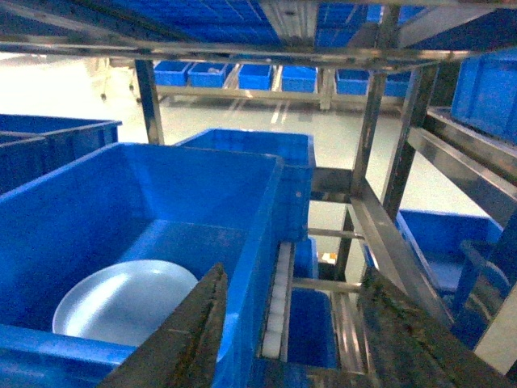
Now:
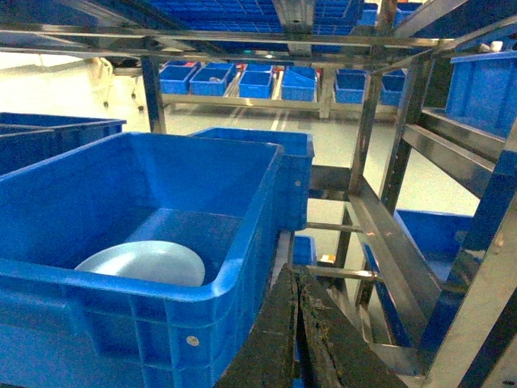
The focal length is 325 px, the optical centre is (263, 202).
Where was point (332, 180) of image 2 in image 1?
[333, 182]
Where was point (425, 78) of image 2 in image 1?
[431, 79]
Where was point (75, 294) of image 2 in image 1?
[55, 360]
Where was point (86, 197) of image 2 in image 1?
[78, 215]
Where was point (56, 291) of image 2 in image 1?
[35, 356]
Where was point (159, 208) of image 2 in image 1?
[155, 220]
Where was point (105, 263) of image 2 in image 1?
[96, 288]
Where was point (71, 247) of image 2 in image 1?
[63, 268]
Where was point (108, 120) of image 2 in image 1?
[103, 122]
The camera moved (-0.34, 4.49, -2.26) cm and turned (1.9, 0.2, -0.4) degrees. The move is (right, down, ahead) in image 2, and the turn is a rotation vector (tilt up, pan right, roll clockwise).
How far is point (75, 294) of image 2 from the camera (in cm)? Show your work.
Match in image 1: (55, 360)
Lens distortion: small
Corrected for the turn = (55, 360) rotated by (-1.9, -0.2, 0.4) degrees = (49, 372)
Parallax in y = 372 - 294 = 78 px
Pixels from centre = 372 - 202 = 170 px
Depth = (focal length * move down - pixels from centre * move ahead) / parallax = (325 * 4.49 - 170 * (-2.26)) / 78 = (1459.25 - (-384.2)) / 78 = 1843.45 / 78 = 23.6 cm
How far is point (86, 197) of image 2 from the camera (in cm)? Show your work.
Match in image 1: (78, 215)
Lens distortion: small
Corrected for the turn = (78, 215) rotated by (-1.9, -0.2, 0.4) degrees = (76, 225)
Parallax in y = 225 - 197 = 28 px
Pixels from centre = 225 - 202 = 23 px
Depth = (focal length * move down - pixels from centre * move ahead) / parallax = (325 * 4.49 - 23 * (-2.26)) / 28 = (1459.25 - (-51.98)) / 28 = 1511.23 / 28 = 54.0 cm
